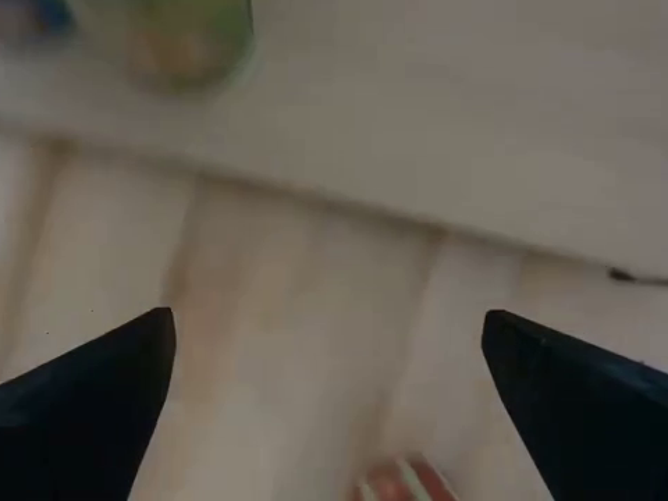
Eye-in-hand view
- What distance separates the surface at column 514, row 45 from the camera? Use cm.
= 22.0
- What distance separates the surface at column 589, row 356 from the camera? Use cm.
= 8.2
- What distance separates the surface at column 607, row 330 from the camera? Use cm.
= 27.5
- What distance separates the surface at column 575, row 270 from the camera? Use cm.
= 26.9
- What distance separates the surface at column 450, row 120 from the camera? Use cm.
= 21.6
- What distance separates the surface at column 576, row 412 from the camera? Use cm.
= 8.0
